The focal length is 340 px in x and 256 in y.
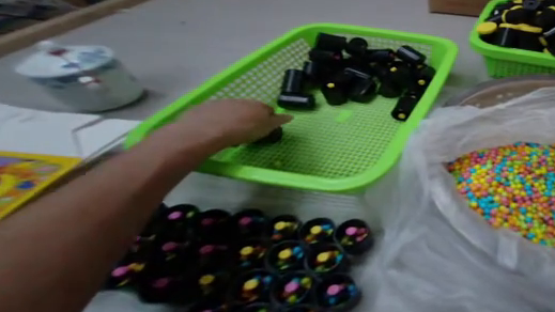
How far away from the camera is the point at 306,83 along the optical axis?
1.800 feet

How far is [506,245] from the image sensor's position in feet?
0.811

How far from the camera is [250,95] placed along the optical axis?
1.743 ft

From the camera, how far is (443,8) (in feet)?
2.208

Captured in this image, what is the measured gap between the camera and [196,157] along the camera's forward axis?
0.361m

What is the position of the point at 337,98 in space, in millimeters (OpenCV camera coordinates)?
(68, -104, 523)

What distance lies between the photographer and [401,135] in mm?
355

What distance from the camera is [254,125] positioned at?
0.401m

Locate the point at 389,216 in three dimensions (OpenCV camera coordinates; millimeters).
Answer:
(98, 84, 361)

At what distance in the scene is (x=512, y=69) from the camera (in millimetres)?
434

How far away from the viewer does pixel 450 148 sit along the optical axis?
1.050 ft
